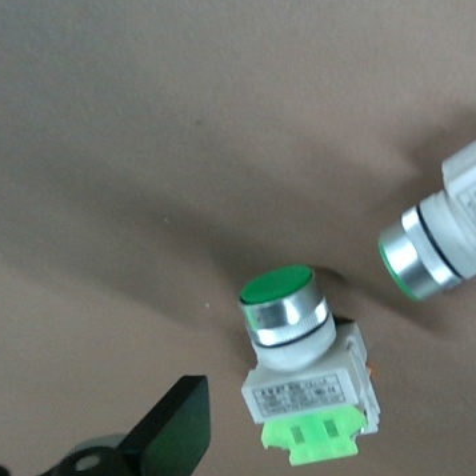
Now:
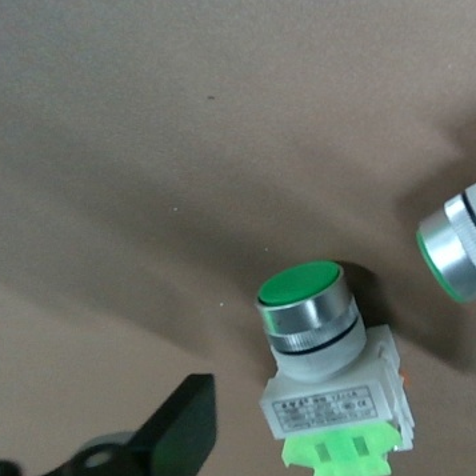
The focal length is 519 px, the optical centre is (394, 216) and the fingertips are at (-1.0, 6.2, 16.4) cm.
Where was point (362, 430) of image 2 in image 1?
[332, 413]
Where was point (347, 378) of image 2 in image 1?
[318, 367]
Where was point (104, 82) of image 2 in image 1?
[104, 107]
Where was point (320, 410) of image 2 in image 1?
[295, 396]
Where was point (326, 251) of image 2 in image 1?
[300, 255]
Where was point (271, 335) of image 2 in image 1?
[251, 330]
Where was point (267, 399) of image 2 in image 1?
[248, 387]
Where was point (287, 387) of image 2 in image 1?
[265, 376]
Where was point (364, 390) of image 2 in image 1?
[333, 377]
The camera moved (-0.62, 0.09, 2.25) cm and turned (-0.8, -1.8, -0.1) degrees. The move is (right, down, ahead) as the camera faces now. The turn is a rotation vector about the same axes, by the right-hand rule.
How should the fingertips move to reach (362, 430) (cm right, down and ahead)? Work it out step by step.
In image 1: (332, 413)
Lens distortion: small
Corrected for the turn = (332, 413) rotated by (0.8, 1.8, 0.1) degrees = (348, 404)
Disparity in y = 404 − 430 = -26 px
Pixels from centre = 404 − 216 = 188 px
Depth = (focal length × move down − pixels from centre × move ahead) ÷ disparity = (519 × 0.09 − 188 × 2.25) ÷ (-26) = (46.71 − 423) ÷ (-26) = -376.29 ÷ (-26) = 14.5 cm
Right of the camera = (x − centre x) × depth ÷ focal length = (362 − 394) × 14.5 ÷ 519 = -0.9 cm
Down from the camera = (y − centre y) × depth ÷ focal length = (430 − 216) × 14.5 ÷ 519 = 6.0 cm
Offset = (right, down, depth) − fingertips = (-0.9, 6.0, 14.5) − (-1.0, 6.2, 16.4) = (0.1, -0.2, -1.9) cm
Between the fingers? yes
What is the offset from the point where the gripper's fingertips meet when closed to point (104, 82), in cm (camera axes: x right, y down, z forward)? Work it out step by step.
In image 1: (104, 107)
Lens distortion: small
Corrected for the turn = (104, 107) rotated by (0.8, 1.8, 0.1) degrees = (124, 101)
Disparity in x = 124 − 104 = 20 px
Pixels from centre = 124 − 394 = -270 px
Depth = (focal length × move right − pixels from centre × move ahead) ÷ disparity = (519 × (-0.62) − (-270) × 2.25) ÷ 20 = (-321.78 − (-607.5)) ÷ 20 = 285.72 ÷ 20 = 14.3 cm
Right of the camera = (x − centre x) × depth ÷ focal length = (104 − 394) × 14.3 ÷ 519 = -8.0 cm
Down from the camera = (y − centre y) × depth ÷ focal length = (82 − 216) × 14.3 ÷ 519 = -3.7 cm
Offset = (right, down, depth) − fingertips = (-8.0, -3.7, 14.3) − (-1.0, 6.2, 16.4) = (-7.0, -9.9, -2.1) cm
Between the fingers? no
